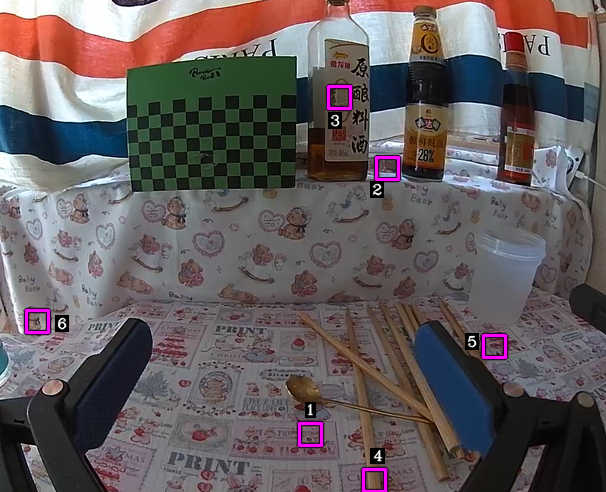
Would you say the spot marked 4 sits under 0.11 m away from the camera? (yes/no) no
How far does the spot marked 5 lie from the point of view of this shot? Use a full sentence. The z-distance from the camera to the spot marked 5 is 0.275 m.
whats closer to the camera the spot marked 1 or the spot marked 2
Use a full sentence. Between the spot marked 1 and the spot marked 2, the lens is nearest to the spot marked 1.
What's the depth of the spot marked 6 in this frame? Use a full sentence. From the viewpoint of this photo, the spot marked 6 is 0.319 m away.
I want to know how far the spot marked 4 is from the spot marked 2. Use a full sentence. From the spot marked 4 to the spot marked 2 it is 0.394 m.
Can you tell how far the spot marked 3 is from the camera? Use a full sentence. The distance from the camera to the spot marked 3 comes out to 0.304 m.
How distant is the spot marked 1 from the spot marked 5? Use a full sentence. The distance separating the spot marked 5 and the spot marked 1 is roughly 0.218 m.
